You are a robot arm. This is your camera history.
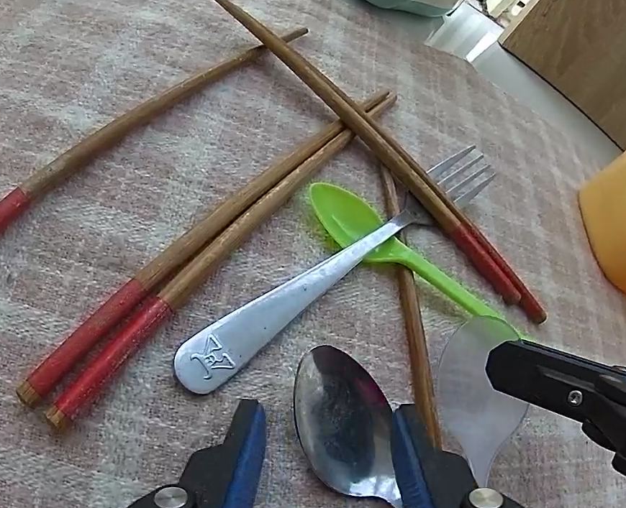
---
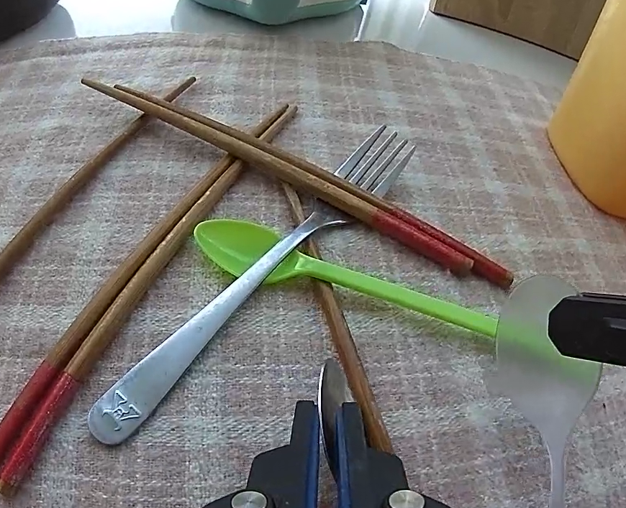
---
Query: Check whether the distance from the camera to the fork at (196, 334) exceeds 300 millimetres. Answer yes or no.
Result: No.
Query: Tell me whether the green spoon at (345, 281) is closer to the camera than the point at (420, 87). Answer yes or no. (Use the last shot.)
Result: Yes.
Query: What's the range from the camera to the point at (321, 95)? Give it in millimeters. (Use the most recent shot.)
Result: 250
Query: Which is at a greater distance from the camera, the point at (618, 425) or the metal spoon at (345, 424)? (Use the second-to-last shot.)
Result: metal spoon at (345, 424)
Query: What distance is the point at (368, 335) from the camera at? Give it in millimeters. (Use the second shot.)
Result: 160
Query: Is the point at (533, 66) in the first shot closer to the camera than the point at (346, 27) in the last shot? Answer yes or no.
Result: No.
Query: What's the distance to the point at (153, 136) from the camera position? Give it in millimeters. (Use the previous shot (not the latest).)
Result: 153
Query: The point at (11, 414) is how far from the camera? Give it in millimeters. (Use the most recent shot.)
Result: 112
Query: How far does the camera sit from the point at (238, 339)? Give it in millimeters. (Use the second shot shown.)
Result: 150
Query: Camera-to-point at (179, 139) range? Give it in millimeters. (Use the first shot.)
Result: 158
